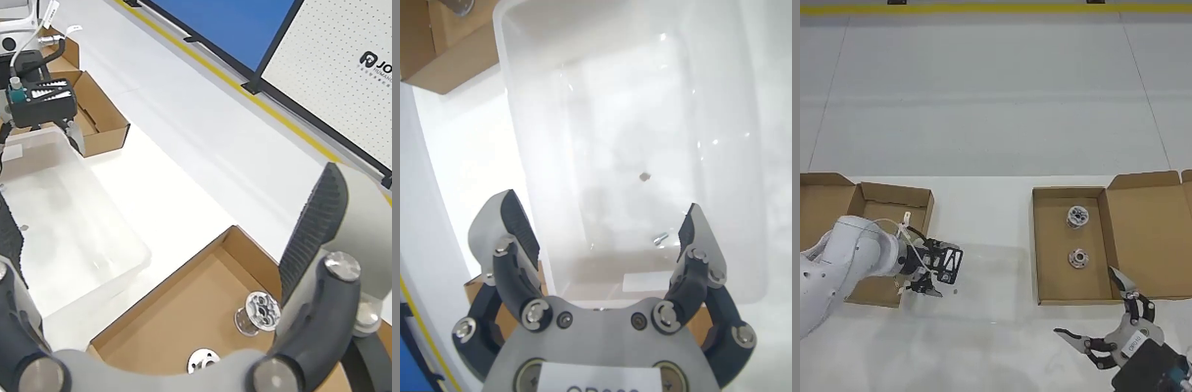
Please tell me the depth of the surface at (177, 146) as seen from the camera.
1.62 meters
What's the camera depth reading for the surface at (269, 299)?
0.52 meters
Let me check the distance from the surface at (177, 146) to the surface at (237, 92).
0.80 meters
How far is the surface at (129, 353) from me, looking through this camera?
0.44 meters
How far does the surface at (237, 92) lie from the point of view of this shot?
2.15 meters
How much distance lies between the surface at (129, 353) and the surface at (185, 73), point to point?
1.95 meters
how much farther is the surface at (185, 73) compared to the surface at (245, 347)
1.59 meters
